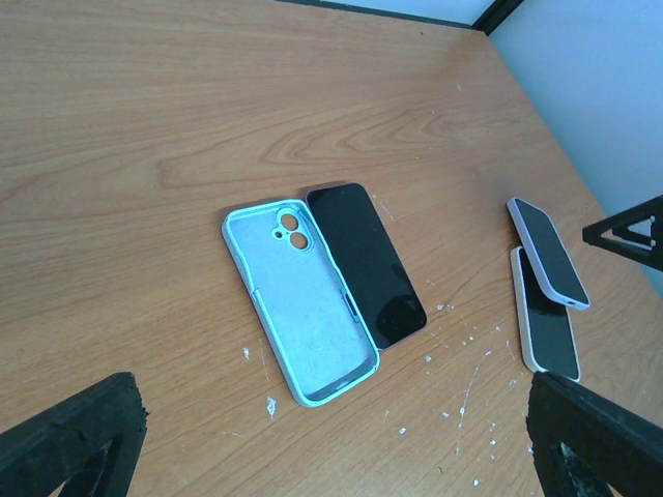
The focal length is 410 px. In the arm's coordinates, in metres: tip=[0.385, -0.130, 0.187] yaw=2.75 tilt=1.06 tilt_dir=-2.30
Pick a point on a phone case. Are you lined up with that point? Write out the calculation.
Phone case: pixel (321, 341)
Spot straight below the gripper: (174, 448)
Offset right in the picture ≈ 0.091 m
Offset up in the picture ≈ 0.076 m
Picture right, in the arm's axes = (cos(yaw), sin(yaw)) = (cos(2.75), sin(2.75)) = (-0.924, 0.382)
Picture up, in the arm's axes = (-sin(yaw), cos(yaw)) = (-0.382, -0.924)
Move = offset right × picture right + offset up × picture up = 0.091 × (-0.924, 0.382) + 0.076 × (-0.382, -0.924) = (-0.113, -0.035) m
Goal = tip + move = (0.385, -0.130) + (-0.113, -0.035) = (0.272, -0.165) m
Length of the move = √((-0.113)² + (-0.035)²) = 0.118 m
Lined up (within 0.02 m)? 0.118 ≥ 0.02, so no
